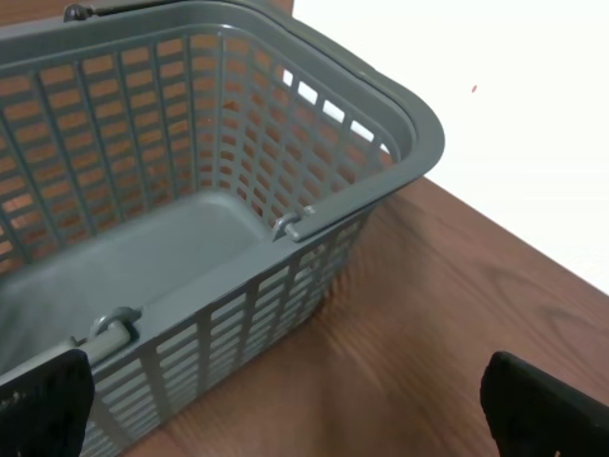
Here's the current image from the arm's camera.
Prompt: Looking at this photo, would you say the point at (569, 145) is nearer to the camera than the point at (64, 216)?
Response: no

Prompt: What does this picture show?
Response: A grey plastic basket with slotted sides sits on a brown wood-grain surface, with a white area behind it and dark gripper tips at the lower corners.

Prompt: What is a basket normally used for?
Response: It is used for holding, storing or carrying things.

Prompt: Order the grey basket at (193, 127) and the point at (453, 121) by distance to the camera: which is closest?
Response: the grey basket at (193, 127)

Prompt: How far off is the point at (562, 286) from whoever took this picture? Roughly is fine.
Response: 23 inches

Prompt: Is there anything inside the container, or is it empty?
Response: It looks empty

